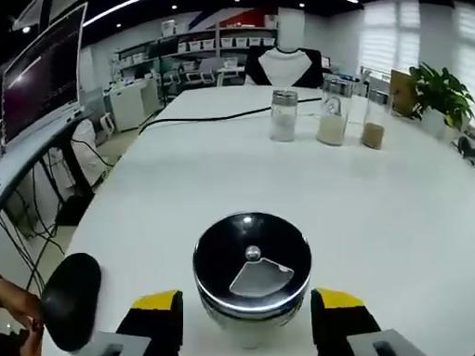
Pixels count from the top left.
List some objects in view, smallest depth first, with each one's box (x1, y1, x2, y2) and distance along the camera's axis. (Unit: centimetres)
- clear glass jar: [317, 77, 352, 146], 26.7 cm
- clear glass jar: [270, 90, 298, 141], 28.7 cm
- clear glass jar: [362, 89, 390, 150], 28.8 cm
- black office chair: [244, 47, 323, 88], 91.0 cm
- white cabinet: [109, 80, 159, 131], 239.4 cm
- white storage bin: [189, 41, 201, 52], 331.7 cm
- white storage bin: [202, 39, 215, 50], 333.3 cm
- white storage bin: [235, 37, 247, 47], 334.3 cm
- white storage bin: [248, 37, 262, 46], 334.3 cm

